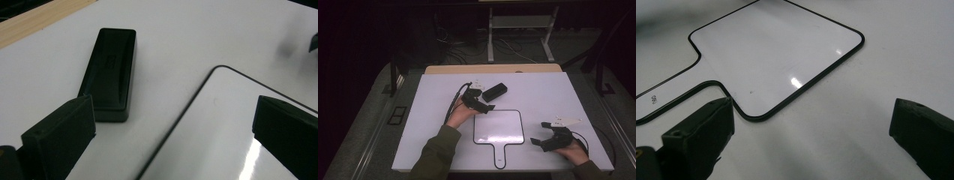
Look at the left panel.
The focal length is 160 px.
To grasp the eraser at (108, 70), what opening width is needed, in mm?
49 mm
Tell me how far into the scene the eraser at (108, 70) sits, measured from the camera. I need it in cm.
17.6 cm
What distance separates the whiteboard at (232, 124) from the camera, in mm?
180 mm
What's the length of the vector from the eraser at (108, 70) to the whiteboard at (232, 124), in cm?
14.8 cm
